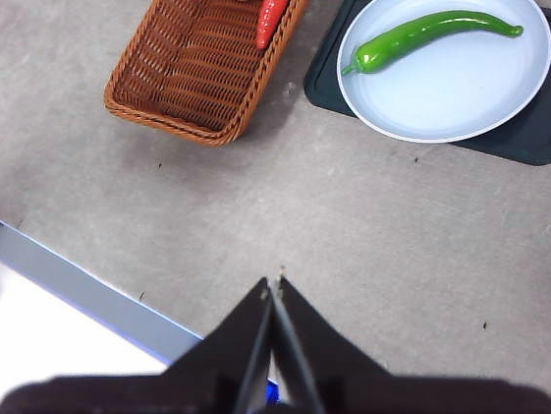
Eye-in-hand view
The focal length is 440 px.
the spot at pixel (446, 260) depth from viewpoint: 16.0 inches.
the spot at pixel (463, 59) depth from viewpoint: 17.9 inches.
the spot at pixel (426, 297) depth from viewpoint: 15.9 inches.
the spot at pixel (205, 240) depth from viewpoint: 19.3 inches.
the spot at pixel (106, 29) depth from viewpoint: 25.6 inches.
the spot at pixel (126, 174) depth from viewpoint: 21.8 inches.
